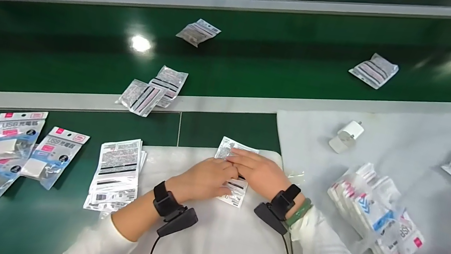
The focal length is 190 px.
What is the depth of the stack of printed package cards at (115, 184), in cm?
44.4
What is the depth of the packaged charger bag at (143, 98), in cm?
51.4
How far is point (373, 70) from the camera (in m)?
0.600
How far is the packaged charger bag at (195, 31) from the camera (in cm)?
66.2
